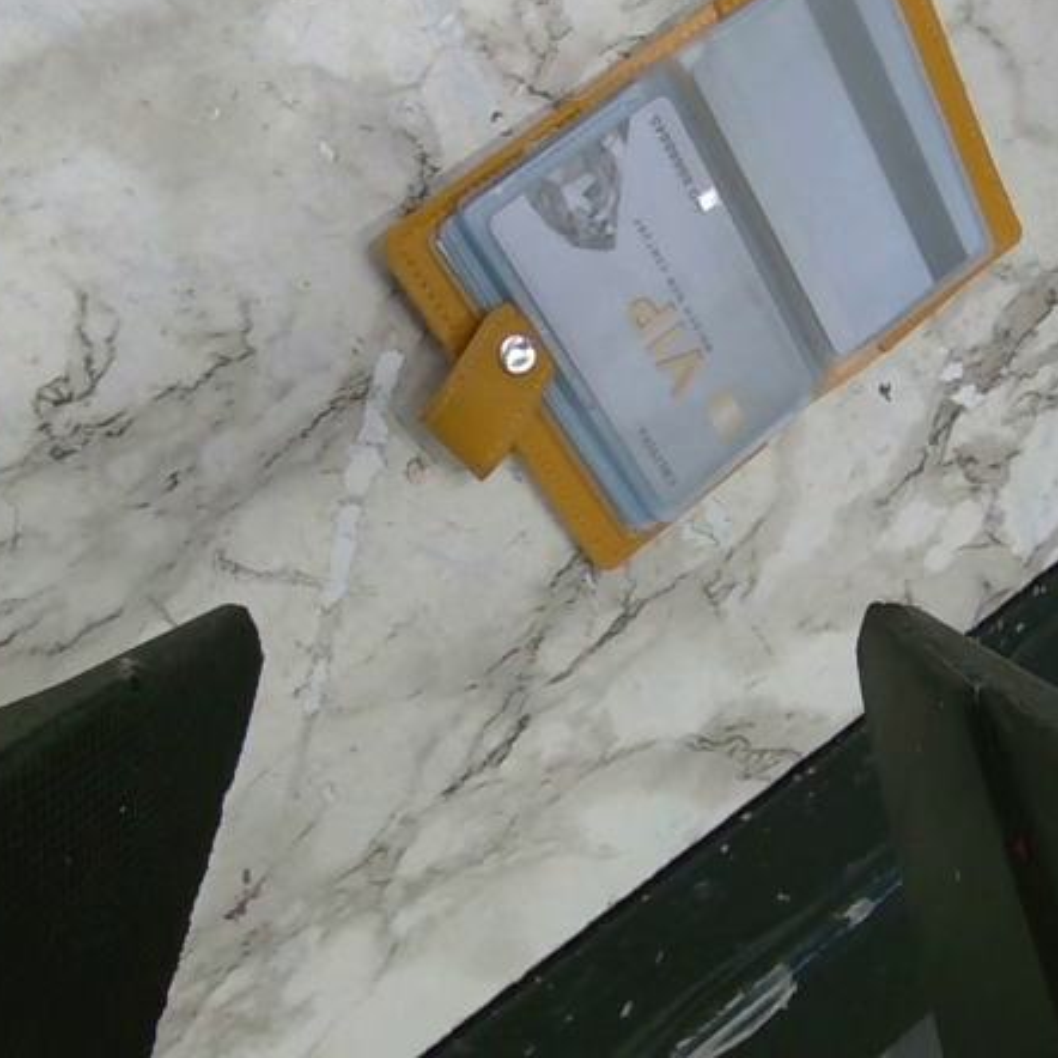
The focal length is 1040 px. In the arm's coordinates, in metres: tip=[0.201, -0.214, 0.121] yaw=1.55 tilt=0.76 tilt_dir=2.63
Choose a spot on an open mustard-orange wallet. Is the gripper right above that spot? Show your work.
Open mustard-orange wallet: at (484, 408)
Going straight down, the gripper lands at: (383, 481)
Error right in the image: about 0.021 m
Error up in the image: about 0.018 m
Image right, in the arm's axes = (cos(yaw), sin(yaw)) = (cos(1.55), sin(1.55)) = (0.021, 1.000)
Image up, in the arm's axes = (-sin(yaw), cos(yaw)) = (-1.000, 0.021)
Move = error right * image right + error up * image up = 0.021 * (0.021, 1.000) + 0.018 * (-1.000, 0.021) = (-0.018, 0.021) m
Target = tip + move = (0.201, -0.214) + (-0.018, 0.021) = (0.183, -0.193) m
Distance to move = sqrt((-0.018)^2 + 0.021^2) = 0.028 m
Lined up (within 0.02 m)? 0.028 >= 0.02, so no
